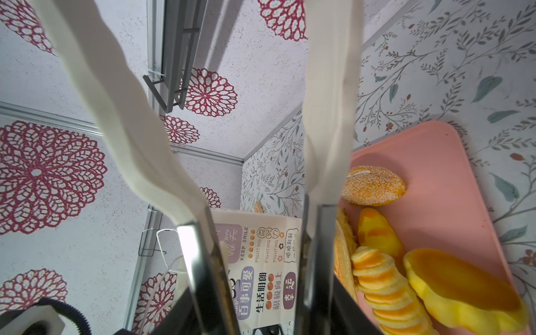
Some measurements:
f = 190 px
Question: Along the gripper's axis, how far is the pink tray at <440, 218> ahead of the jaws, in cm?
Answer: About 12.6 cm along the axis.

Question: Along the gripper's axis, how far is the orange-brown pastry at <373, 186> ahead of the jaws, in cm?
Answer: About 18.0 cm along the axis.

Question: Find the left/right offset of the pink tray relative to the tips of the gripper. Answer in cm.
Answer: 23.3 cm right, more or less.

